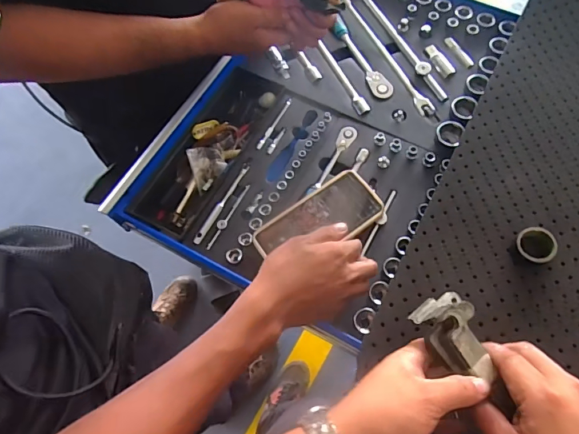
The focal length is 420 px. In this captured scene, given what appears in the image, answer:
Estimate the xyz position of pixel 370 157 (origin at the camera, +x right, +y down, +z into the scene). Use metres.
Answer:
(0.117, -0.086, 0.602)

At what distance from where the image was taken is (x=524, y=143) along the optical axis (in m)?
0.49

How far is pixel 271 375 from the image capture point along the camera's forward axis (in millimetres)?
1312

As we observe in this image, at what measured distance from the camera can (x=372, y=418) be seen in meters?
0.30

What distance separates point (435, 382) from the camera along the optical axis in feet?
1.02

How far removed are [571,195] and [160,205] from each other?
0.53 metres

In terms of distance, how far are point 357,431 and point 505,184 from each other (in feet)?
1.09

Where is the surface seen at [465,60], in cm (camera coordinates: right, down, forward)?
(27.7, -24.6, 64.6)

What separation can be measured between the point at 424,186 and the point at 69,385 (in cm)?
46.9

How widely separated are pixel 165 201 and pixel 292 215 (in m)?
0.19

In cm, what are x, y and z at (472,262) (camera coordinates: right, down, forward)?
(19.8, 4.9, 44.5)

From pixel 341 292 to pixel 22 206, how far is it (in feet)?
5.00

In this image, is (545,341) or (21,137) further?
(21,137)

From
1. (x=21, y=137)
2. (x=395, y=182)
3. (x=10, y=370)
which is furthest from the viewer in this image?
(x=21, y=137)

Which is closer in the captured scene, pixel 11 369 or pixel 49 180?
pixel 11 369

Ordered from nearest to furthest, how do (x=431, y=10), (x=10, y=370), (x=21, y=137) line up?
(x=10, y=370), (x=431, y=10), (x=21, y=137)

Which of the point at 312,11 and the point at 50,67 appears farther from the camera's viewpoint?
the point at 312,11

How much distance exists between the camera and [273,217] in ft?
1.86

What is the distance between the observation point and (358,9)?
0.71 meters

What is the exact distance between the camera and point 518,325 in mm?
413

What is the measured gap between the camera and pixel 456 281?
0.44 metres

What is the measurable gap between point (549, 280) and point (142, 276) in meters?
0.49

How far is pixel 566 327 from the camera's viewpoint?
0.41 m
